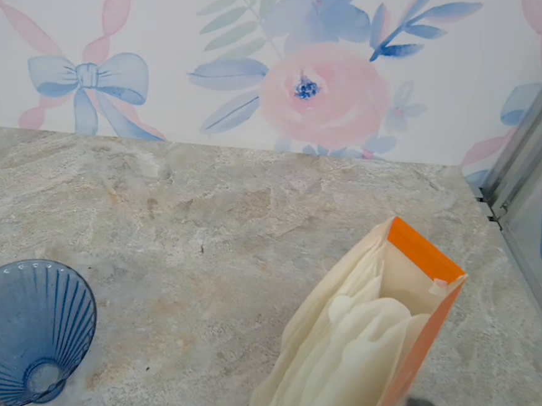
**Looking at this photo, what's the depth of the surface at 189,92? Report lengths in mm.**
478 mm.

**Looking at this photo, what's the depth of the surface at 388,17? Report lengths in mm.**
435 mm.

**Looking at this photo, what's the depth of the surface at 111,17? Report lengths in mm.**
416 mm.

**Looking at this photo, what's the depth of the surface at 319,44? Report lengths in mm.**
449 mm.

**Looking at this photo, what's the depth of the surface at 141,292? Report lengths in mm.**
366 mm.

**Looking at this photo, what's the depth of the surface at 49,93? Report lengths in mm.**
467 mm.

